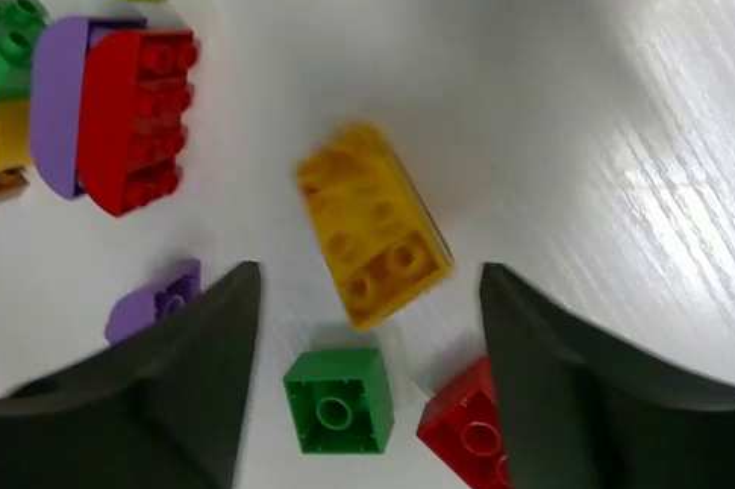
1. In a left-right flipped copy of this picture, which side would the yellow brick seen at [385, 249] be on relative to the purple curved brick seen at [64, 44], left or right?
Left.
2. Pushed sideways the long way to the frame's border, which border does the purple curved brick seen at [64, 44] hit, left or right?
Right.
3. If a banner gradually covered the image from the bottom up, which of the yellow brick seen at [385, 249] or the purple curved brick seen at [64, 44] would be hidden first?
The yellow brick.
